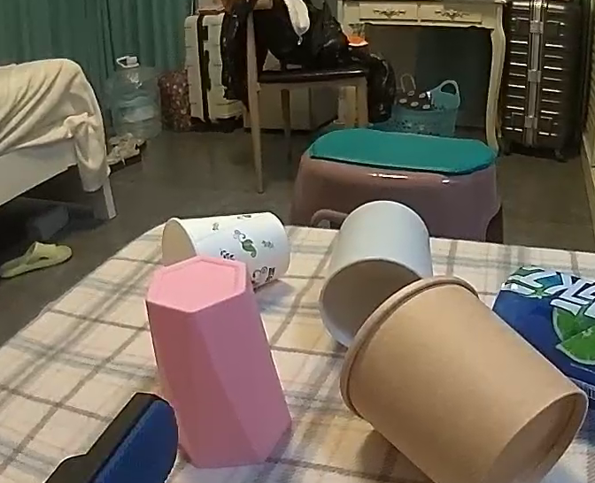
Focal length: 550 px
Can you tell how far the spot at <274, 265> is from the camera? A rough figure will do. approx. 0.41 metres
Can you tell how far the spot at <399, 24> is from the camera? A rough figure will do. approx. 2.24 metres
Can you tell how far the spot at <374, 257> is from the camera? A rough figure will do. approx. 0.31 metres
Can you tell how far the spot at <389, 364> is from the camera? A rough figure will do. approx. 0.23 metres
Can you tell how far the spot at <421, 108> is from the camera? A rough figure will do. approx. 1.99 metres
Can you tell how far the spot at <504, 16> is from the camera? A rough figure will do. approx. 2.07 metres
